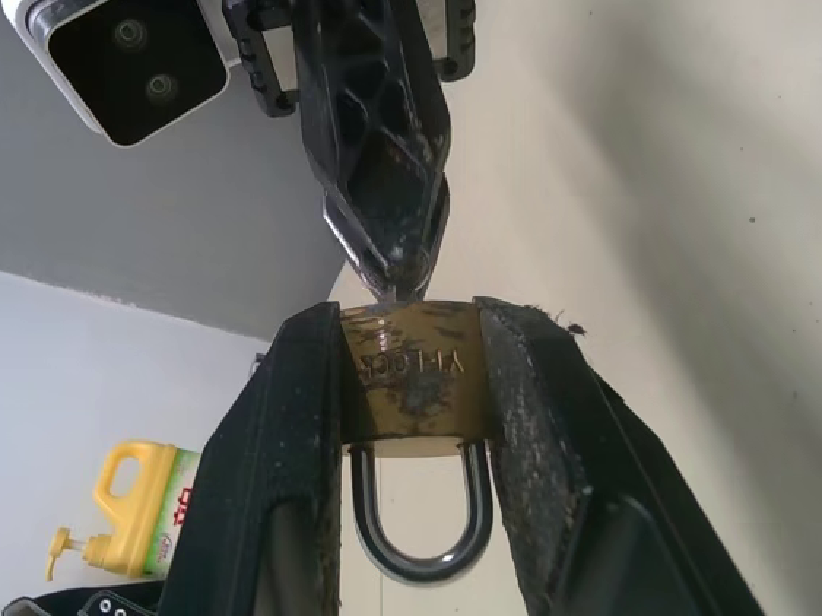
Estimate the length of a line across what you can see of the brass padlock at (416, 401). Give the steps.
Physical size ≈ 4.4 cm
Endpoints: (416, 302), (416, 583)
Size in pixels = 583 - 302 = 281 px
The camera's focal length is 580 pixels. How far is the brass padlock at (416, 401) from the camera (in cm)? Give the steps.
Distance = focal length × physical size / size in pixels = 580 × 4.4 / 281 = 9.1 cm
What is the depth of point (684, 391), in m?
0.18
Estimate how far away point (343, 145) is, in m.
0.11
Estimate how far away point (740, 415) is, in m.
0.16
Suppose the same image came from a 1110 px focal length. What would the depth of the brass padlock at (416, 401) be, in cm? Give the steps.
Distance = focal length × physical size / size in pixels = 1110 × 4.4 / 281 = 17.4 cm
